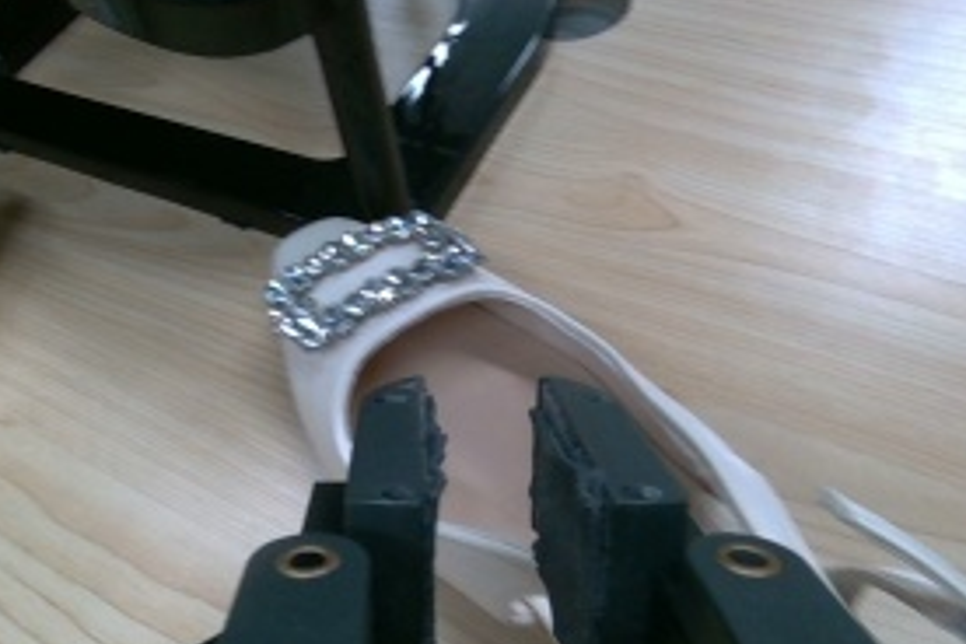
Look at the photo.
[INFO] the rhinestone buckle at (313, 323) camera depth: 0.20 metres
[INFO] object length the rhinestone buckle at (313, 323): 0.06 metres
